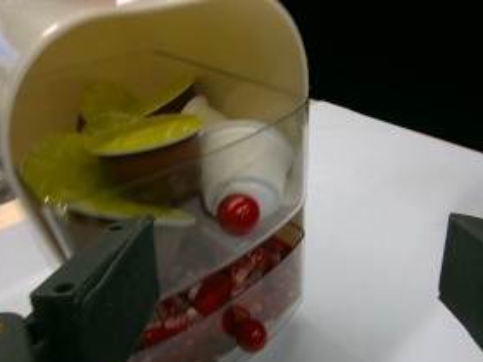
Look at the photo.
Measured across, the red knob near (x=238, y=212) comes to 1.5 cm.
